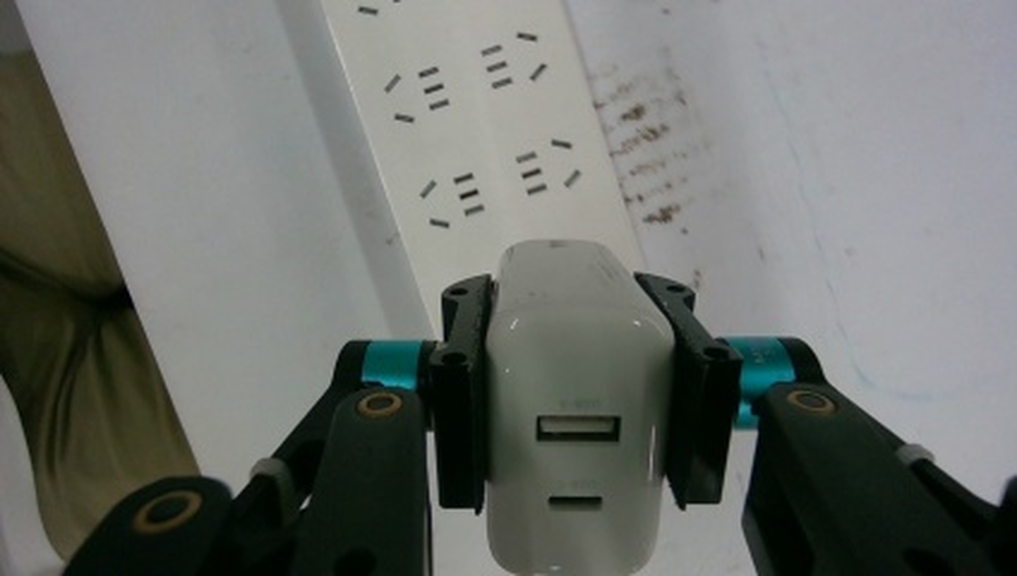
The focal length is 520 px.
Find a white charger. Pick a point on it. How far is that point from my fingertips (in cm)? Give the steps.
Where the fingertips would meet: pixel (549, 317), depth ~ 11.2 cm
White charger: pixel (579, 397), depth ~ 7.9 cm
Ahead = object depth - fingertip depth = 7.9 - 11.2 = -3.3 cm
Right of the fingertips ~ 0.2 cm
Down from the fingertips ~ 1.0 cm
Total distance = sqrt(ahead**2 + right**2 + down**2) = sqrt((-3.3)**2 + 0.2**2 + 1.0**2) = 3.5 cm
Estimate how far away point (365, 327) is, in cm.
23.5
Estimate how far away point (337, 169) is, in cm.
22.8
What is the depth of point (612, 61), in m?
0.222
